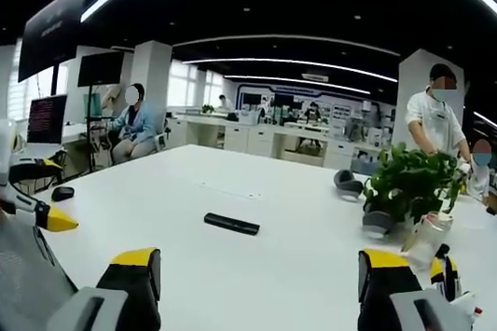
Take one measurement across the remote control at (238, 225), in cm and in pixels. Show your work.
Actual size: about 15.2 cm
Edge pixels: (204, 217), (259, 231)
Size in pixels = sqrt((259 - 204)^2 + (231 - 217)^2) = 57 px
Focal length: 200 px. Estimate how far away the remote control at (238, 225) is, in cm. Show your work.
Depth = focal length * actual size / size in pixels = 200 * 15.2 / 57 = 53.3 cm
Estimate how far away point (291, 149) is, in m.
4.46
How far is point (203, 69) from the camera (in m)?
4.92
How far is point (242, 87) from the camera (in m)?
5.00
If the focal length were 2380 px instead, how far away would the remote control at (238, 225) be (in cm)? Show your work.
Depth = focal length * actual size / size in pixels = 2380 * 15.2 / 57 = 634.7 cm
